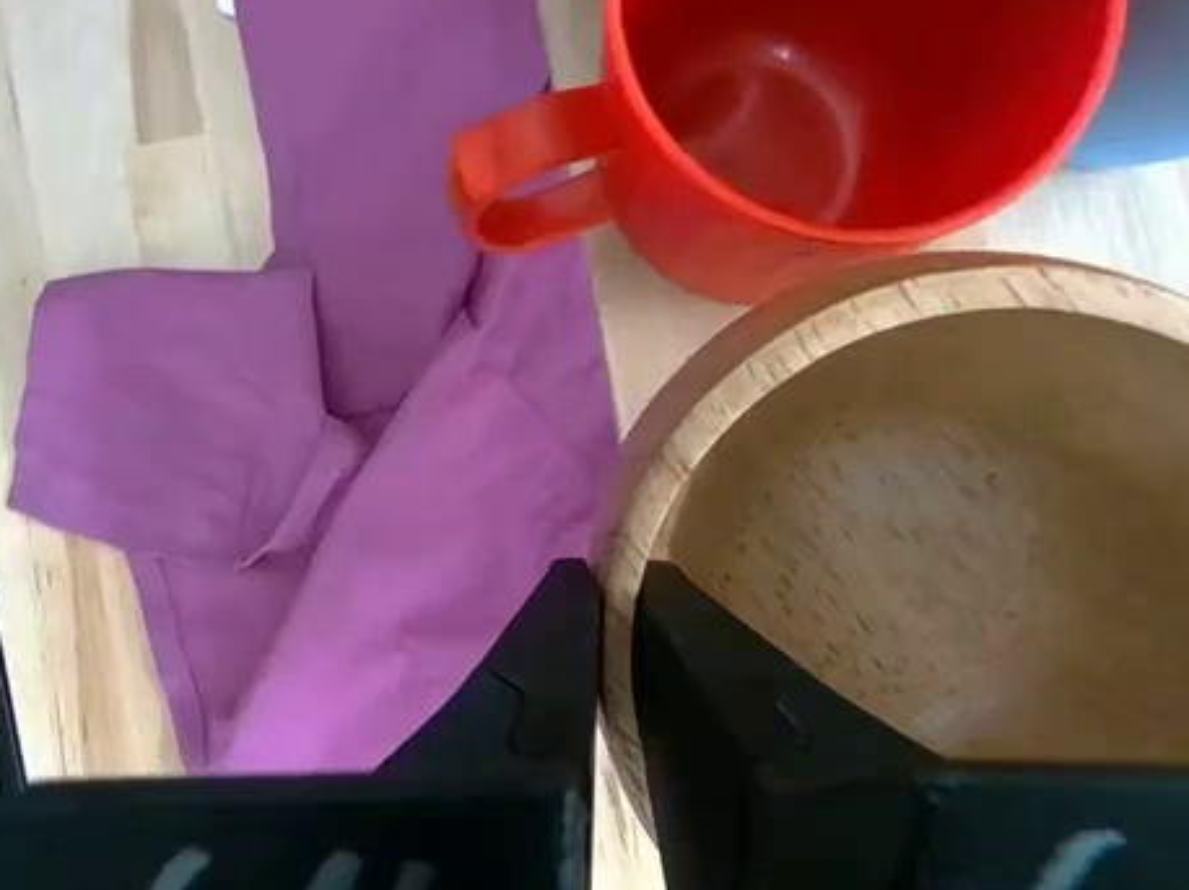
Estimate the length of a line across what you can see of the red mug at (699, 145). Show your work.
True size ≈ 10.3 cm
Endpoints: (455, 145), (1070, 145)
Apparent size = 1070 − 455 = 615 px
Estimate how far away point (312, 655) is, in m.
0.361
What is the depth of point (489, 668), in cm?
7.4
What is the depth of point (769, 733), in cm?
6.3
